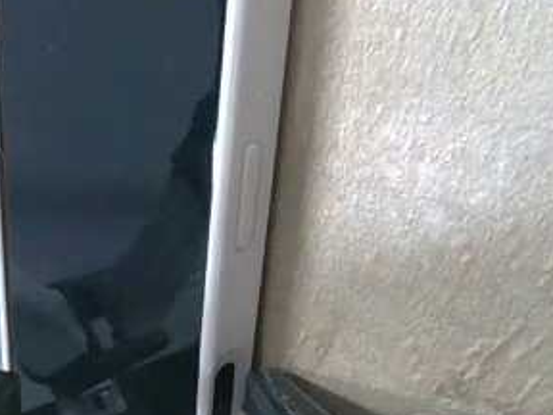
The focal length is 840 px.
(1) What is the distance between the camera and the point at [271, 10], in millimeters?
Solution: Looks like 124 mm.
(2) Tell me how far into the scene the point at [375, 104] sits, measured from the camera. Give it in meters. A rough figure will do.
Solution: Looks like 0.12 m.
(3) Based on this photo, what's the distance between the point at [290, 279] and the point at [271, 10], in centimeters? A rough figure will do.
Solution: The distance is about 4 cm.
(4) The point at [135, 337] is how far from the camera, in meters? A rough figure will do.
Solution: That's 0.16 m.
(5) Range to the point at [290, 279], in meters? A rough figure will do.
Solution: Somewhere near 0.14 m.
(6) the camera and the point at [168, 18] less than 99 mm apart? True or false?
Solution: False
